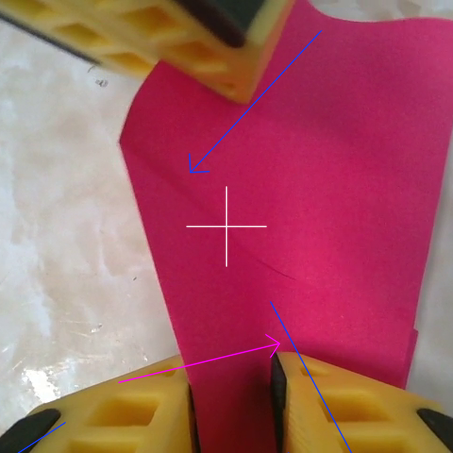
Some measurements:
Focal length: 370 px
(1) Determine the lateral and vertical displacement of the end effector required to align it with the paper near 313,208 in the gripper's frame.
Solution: 22 millimetres to the right and 31 millimetres up
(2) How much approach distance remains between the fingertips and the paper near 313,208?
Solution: ~33 millimetres
